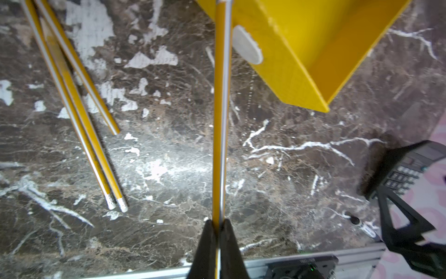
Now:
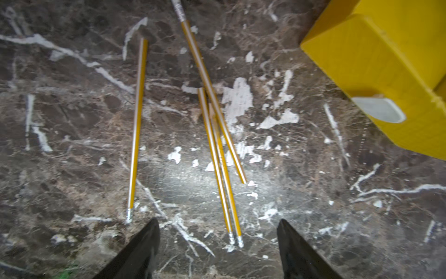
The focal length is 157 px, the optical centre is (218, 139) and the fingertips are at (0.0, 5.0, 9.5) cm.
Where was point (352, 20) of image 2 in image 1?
out of view
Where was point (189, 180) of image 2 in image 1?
[34, 130]
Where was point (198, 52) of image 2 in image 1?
out of view
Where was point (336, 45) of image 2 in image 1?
out of view
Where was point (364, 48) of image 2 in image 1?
out of view
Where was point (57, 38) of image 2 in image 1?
out of view
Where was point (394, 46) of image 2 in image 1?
out of view
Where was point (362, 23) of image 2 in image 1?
out of view
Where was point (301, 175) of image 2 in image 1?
[189, 128]
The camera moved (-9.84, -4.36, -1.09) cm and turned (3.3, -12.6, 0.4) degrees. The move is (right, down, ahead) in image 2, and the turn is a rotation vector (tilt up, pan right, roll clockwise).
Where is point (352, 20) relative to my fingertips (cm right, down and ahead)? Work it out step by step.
In image 1: out of view, so can't triangulate
Depth ≈ 10.4 cm
Right of the camera ≈ 9.0 cm
Down from the camera ≈ -7.4 cm
From the fingertips = (right, down, depth) - fingertips = (9.0, -7.4, 10.4) - (0.0, 5.0, 9.5) = (9.0, -12.4, 0.9) cm
If I closed now, would that point be between the fingertips? no
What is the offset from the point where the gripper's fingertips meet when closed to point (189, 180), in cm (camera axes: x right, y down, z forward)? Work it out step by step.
In image 1: (34, 130)
Lens distortion: small
Without the rotation = (34, 130) rotated by (-3.3, 12.6, -0.4) degrees = (100, 141)
Parallax in x = 100 - 189 = -89 px
Pixels from centre = 100 - 218 = -118 px
Depth = (focal length × move right - pixels from centre × move ahead) / parallax = (157 × (-9.84) - (-118) × (-1.09)) / (-89) = (-1544.88 - 128.62) / (-89) = -1673.5 / (-89) = 18.8 cm
Right of the camera ≈ -3.4 cm
Down from the camera ≈ 4.6 cm
From the fingertips = (right, down, depth) - fingertips = (-3.4, 4.6, 18.8) - (0.0, 5.0, 9.5) = (-3.4, -0.4, 9.3) cm
If I closed now, would that point be between the fingertips? no
